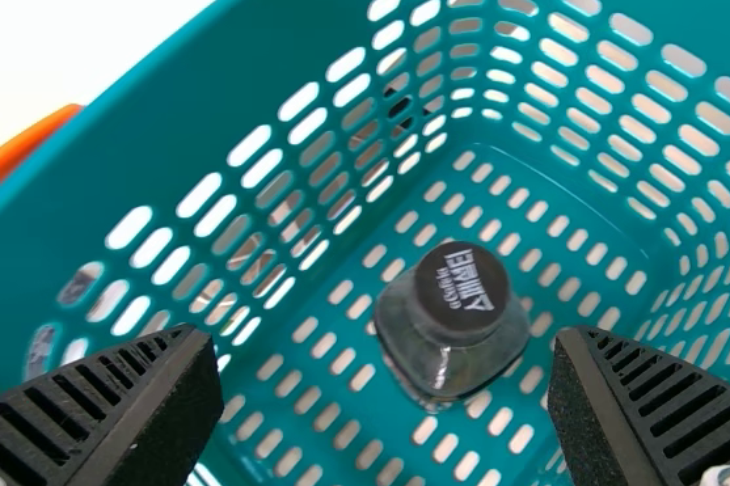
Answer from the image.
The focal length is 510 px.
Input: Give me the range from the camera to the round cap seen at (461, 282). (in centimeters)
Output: 20.1 centimeters
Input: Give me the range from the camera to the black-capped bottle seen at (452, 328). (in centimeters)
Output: 19.5 centimeters
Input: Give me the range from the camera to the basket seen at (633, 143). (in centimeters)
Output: 33.8 centimeters
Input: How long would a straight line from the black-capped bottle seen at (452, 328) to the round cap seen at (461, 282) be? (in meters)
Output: 0.019 meters
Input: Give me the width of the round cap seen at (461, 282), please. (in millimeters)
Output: 38 millimeters
